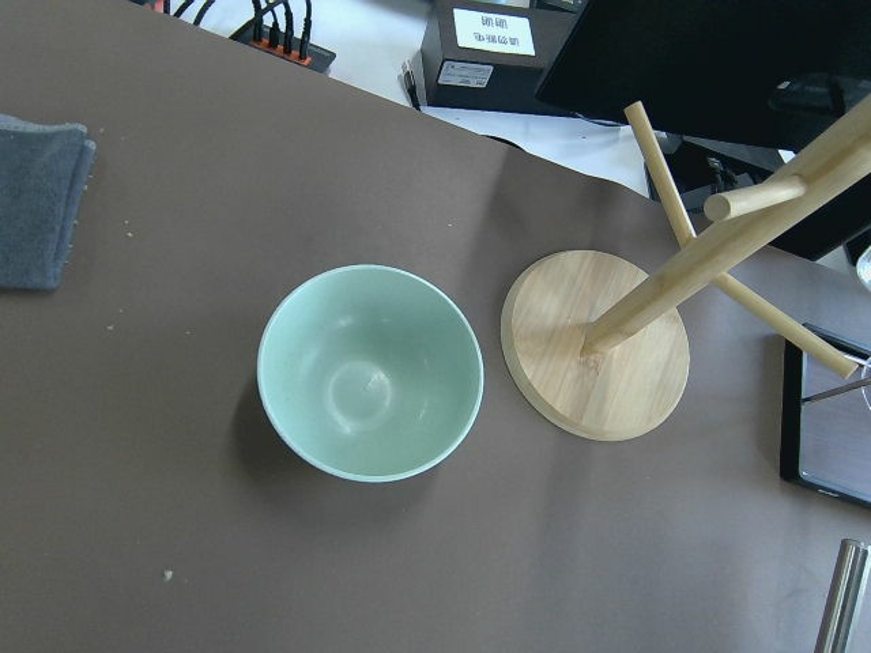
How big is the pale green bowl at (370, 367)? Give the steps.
Physical span ≈ 13.3 cm
Edges: (257, 373), (482, 373)
Apparent span = 482 - 257 = 225 px
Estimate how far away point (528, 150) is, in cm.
66.8
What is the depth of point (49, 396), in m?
0.378
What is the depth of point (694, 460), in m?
0.462
